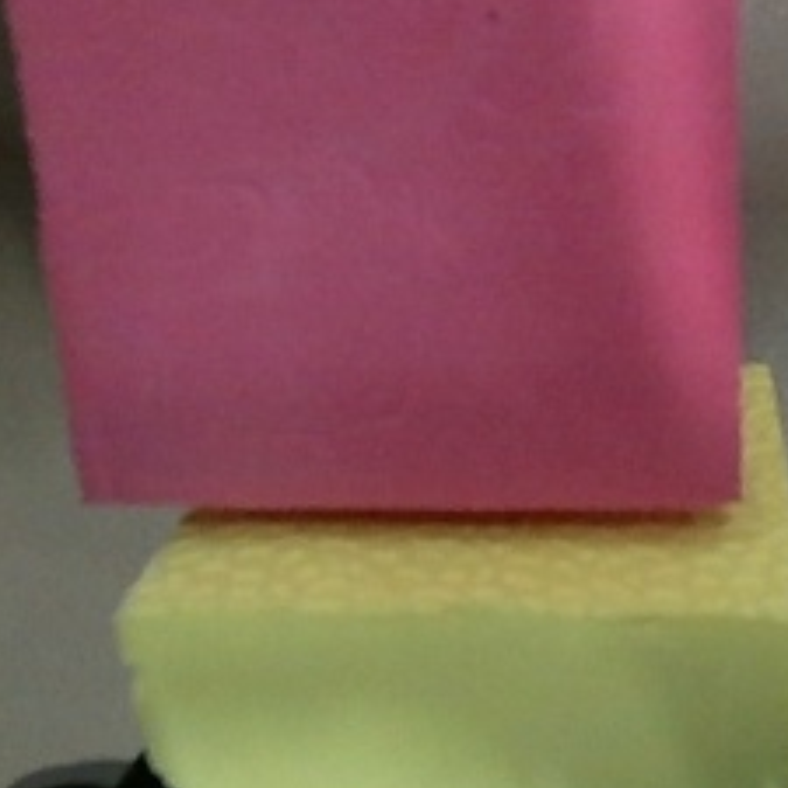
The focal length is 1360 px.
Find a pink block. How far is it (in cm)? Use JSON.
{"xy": [383, 68], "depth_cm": 10.6}
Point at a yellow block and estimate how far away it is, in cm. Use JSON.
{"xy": [485, 761], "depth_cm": 11.7}
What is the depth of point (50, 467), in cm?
18.7
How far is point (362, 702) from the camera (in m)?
0.115
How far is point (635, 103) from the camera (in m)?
0.106
